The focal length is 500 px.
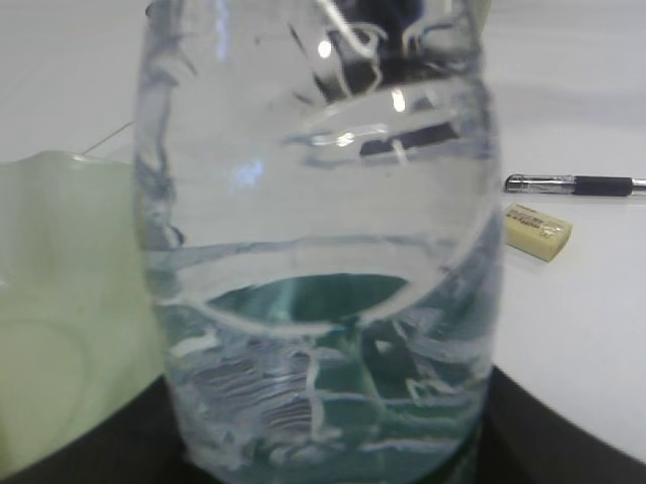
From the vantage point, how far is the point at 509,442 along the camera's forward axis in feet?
0.23

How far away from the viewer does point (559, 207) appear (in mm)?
287

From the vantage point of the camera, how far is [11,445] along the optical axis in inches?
7.51

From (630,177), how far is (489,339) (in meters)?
0.15

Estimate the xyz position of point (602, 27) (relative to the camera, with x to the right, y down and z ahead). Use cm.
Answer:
(28.3, -20.2, 51.0)

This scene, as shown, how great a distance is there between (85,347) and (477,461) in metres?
0.20

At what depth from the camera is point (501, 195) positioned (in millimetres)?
299

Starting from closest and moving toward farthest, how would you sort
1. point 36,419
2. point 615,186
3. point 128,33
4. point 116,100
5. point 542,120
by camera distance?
1. point 36,419
2. point 615,186
3. point 542,120
4. point 116,100
5. point 128,33

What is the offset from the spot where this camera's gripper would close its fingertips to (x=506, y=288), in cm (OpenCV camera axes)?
(8.5, -0.1, 12.0)

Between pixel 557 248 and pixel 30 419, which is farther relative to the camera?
pixel 557 248

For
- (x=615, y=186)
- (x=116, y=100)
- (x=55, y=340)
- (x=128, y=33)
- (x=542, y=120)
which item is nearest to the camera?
(x=55, y=340)

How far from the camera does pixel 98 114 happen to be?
0.43 meters

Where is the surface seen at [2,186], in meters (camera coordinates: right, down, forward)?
(-0.164, -0.020, 0.255)

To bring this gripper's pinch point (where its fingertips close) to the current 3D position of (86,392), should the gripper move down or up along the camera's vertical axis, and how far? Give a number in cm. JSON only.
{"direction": "down", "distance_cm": 3.8}

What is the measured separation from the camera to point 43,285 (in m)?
0.26

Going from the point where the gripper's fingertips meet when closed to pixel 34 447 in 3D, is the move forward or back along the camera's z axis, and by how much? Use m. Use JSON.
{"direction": "forward", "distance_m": 0.070}

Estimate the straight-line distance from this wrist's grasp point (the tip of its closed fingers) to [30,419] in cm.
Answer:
15.0

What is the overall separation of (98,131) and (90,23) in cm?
31.7

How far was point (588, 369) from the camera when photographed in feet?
0.67

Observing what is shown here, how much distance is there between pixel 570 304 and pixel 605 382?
4.1 cm

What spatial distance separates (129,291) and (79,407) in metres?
0.06

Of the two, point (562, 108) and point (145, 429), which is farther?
point (562, 108)

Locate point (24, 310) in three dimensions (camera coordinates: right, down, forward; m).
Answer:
(-0.147, 0.042, 0.246)

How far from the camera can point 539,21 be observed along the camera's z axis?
53.6cm

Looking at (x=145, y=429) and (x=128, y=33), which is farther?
(x=128, y=33)

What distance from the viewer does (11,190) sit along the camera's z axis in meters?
0.26

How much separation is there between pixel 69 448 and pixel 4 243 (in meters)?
0.23
